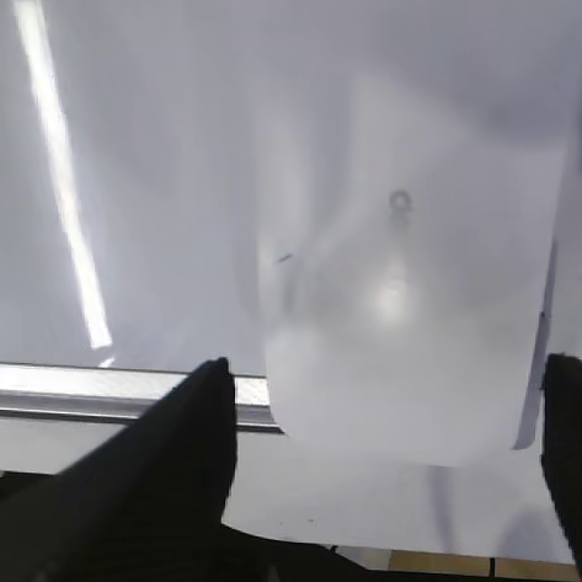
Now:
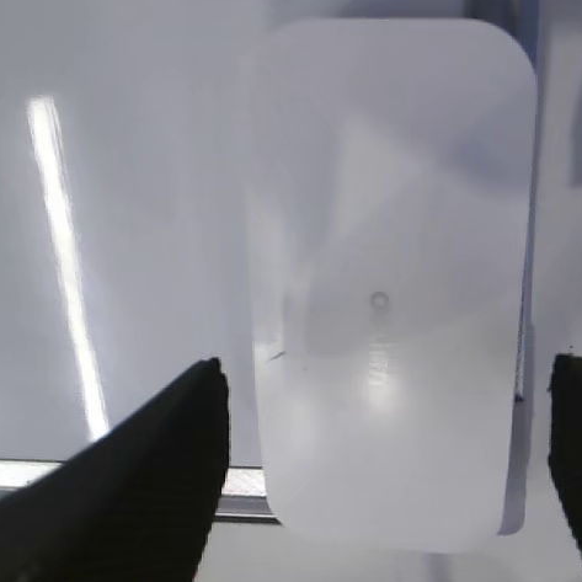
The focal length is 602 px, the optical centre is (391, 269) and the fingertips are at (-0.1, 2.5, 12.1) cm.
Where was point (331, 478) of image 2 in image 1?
[339, 392]
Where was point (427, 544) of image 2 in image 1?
[435, 458]
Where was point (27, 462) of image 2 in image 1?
[25, 365]
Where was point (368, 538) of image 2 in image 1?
[375, 450]
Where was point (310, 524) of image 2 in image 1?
[315, 436]
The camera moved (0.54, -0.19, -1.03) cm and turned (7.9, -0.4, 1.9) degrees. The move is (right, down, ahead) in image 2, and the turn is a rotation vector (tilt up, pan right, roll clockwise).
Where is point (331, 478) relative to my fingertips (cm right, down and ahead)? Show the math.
In image 1: (339, 392)
Lens distortion: small
Without the rotation = (339, 392) rotated by (-7.9, 0.4, -1.9) degrees = (347, 483)
Disparity in x = 347 - 331 = 16 px
Pixels from centre = 347 - 391 = -44 px
Depth = (focal length × move right - pixels from centre × move ahead) / disparity = (602 × 0.54 - (-44) × (-1.03)) / 16 = (325.08 - 45.32) / 16 = 279.76 / 16 = 17.5 cm
Right of the camera = (x - centre x) × depth / focal length = (331 - 391) × 17.5 / 602 = -1.7 cm
Down from the camera = (y - centre y) × depth / focal length = (478 - 269) × 17.5 / 602 = 6.1 cm
Offset = (right, down, depth) - fingertips = (-1.7, 6.1, 17.5) - (-0.1, 2.5, 12.1) = (-1.6, 3.6, 5.4) cm
Is that point where the fingertips would close? no
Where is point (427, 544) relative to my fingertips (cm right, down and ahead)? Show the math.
In image 1: (435, 458)
Lens distortion: small
Without the rotation = (435, 458) rotated by (-7.9, 0.4, -1.9) degrees = (450, 552)
Disparity in x = 450 - 427 = 23 px
Pixels from centre = 450 - 391 = 59 px
Depth = (focal length × move right - pixels from centre × move ahead) / disparity = (602 × 0.54 - 59 × (-1.03)) / 23 = (325.08 - (-60.77)) / 23 = 385.85 / 23 = 16.8 cm
Right of the camera = (x - centre x) × depth / focal length = (427 - 391) × 16.8 / 602 = 1.0 cm
Down from the camera = (y - centre y) × depth / focal length = (544 - 269) × 16.8 / 602 = 7.7 cm
Offset = (right, down, depth) - fingertips = (1.0, 7.7, 16.8) - (-0.1, 2.5, 12.1) = (1.1, 5.2, 4.7) cm
Is that point where the fingertips would close? no
